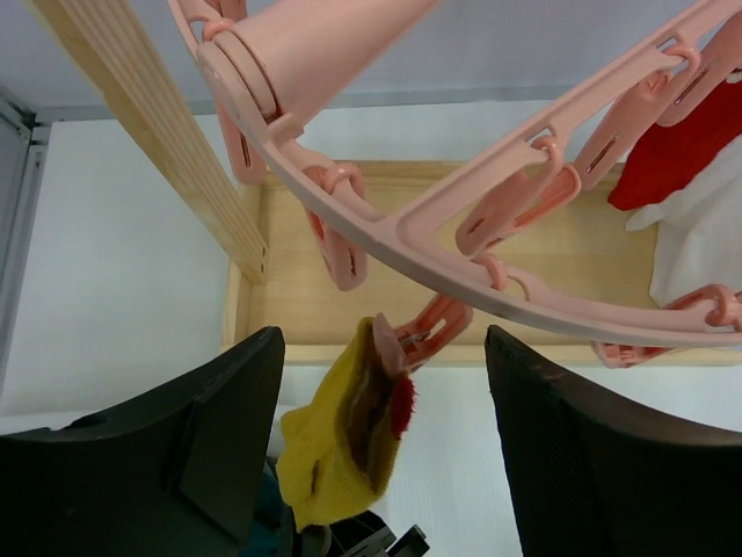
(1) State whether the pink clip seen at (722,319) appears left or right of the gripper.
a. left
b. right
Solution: b
